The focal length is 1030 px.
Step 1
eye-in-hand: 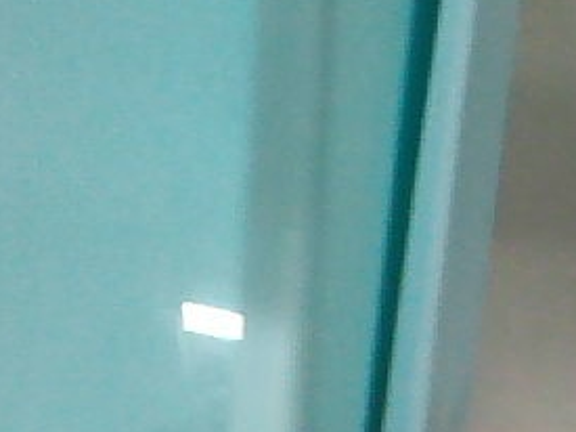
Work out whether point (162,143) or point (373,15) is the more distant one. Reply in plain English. The farther one is point (162,143).
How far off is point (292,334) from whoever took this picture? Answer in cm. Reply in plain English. Somewhere near 7.7 cm.
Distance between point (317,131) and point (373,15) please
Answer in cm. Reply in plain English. Close to 1.9 cm.
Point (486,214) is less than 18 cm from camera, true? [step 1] No
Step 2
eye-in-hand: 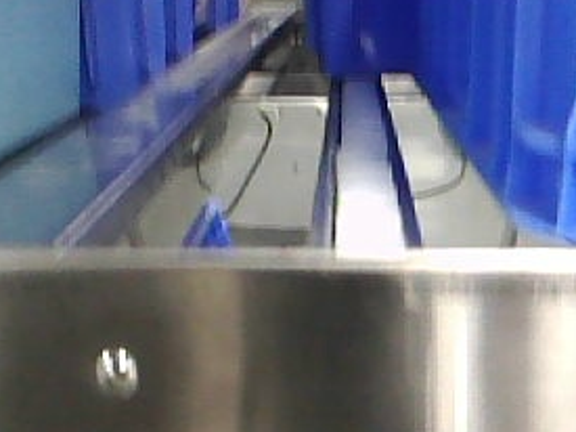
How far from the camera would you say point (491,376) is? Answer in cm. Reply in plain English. Estimated at 22.7 cm.
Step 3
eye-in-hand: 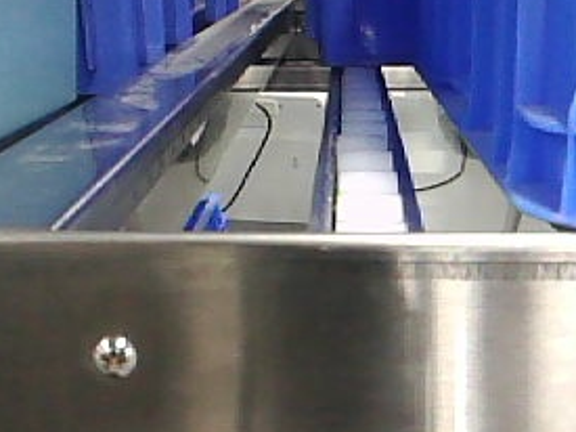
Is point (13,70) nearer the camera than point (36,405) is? No
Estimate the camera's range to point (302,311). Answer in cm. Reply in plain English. Estimated at 22.1 cm.
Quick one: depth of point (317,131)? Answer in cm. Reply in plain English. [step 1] Approximately 7.9 cm.
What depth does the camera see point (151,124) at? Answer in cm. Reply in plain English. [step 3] About 44.5 cm.
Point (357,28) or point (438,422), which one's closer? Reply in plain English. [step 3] That would be point (438,422).
